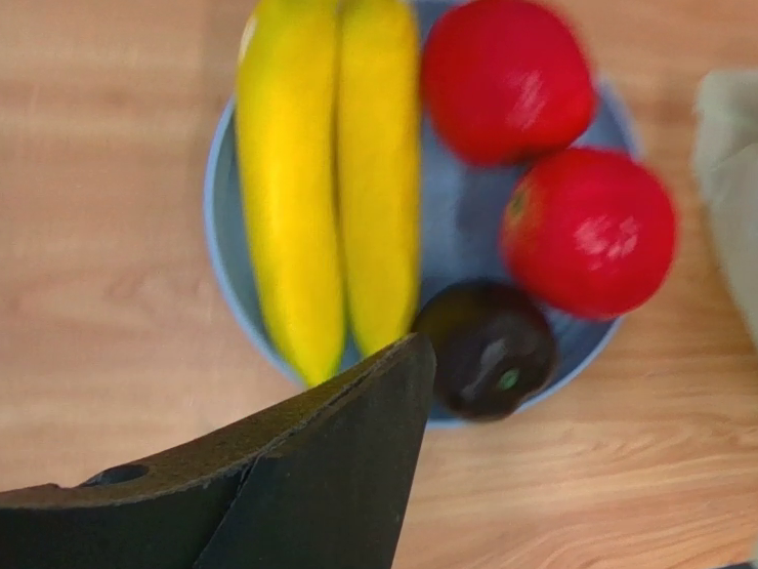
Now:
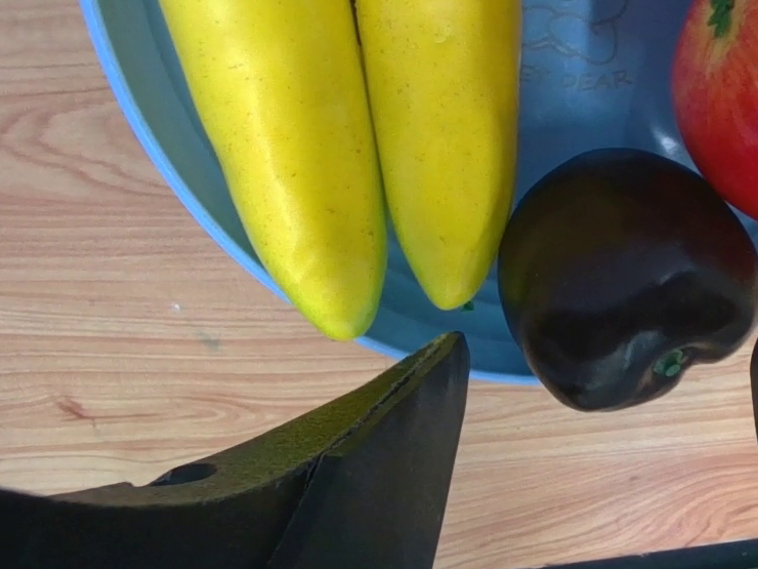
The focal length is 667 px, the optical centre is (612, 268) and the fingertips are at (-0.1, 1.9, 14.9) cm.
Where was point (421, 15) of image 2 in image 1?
[373, 209]
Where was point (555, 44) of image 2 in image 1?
[438, 233]
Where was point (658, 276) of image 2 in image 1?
[499, 330]
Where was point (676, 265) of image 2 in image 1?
[508, 323]
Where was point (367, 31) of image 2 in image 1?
[345, 219]
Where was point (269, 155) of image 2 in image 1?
[294, 272]
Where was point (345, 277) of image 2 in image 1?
[323, 342]
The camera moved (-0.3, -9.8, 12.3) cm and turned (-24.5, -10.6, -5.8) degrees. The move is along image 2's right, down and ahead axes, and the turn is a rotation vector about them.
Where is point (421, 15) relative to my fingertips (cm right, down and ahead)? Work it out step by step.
In image 1: (373, 209)
Lens distortion: small
Without the rotation = (373, 209) rotated by (24.5, 10.6, 5.8) degrees = (505, -120)
Disparity in y = -120 − 15 = -135 px
Pixels from centre = -120 − 268 = -388 px
Depth = (focal length × move down − pixels from centre × move ahead) ÷ disparity = (667 × (-9.8) − (-388) × 12.3) ÷ (-135) = (-6536.6 − (-4772.4)) ÷ (-135) = -1764.2 ÷ (-135) = 13.1 cm
Right of the camera = (x − centre x) × depth ÷ focal length = (421 − 612) × 13.1 ÷ 667 = -3.8 cm
Down from the camera = (y − centre y) × depth ÷ focal length = (15 − 268) × 13.1 ÷ 667 = -5.0 cm
From the fingertips = (right, down, depth) − fingertips = (-3.8, -5.0, 13.1) − (-0.1, 1.9, 14.9) = (-3.7, -6.9, -1.8) cm
Is that point where the fingertips would close? no
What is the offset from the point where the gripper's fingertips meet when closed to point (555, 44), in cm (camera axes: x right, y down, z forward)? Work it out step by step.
In image 1: (438, 233)
Lens distortion: small
Without the rotation = (438, 233) rotated by (24.5, 10.6, 5.8) degrees = (573, -87)
Disparity in y = -87 − 44 = -131 px
Pixels from centre = -87 − 268 = -355 px
Depth = (focal length × move down − pixels from centre × move ahead) ÷ disparity = (667 × (-9.8) − (-355) × 12.3) ÷ (-131) = (-6536.6 − (-4366.5)) ÷ (-131) = -2170.1 ÷ (-131) = 16.6 cm
Right of the camera = (x − centre x) × depth ÷ focal length = (555 − 612) × 16.6 ÷ 667 = -1.4 cm
Down from the camera = (y − centre y) × depth ÷ focal length = (44 − 268) × 16.6 ÷ 667 = -5.6 cm
From the fingertips = (right, down, depth) − fingertips = (-1.4, -5.6, 16.6) − (-0.1, 1.9, 14.9) = (-1.3, -7.5, 1.7) cm
Is that point where the fingertips would close? no
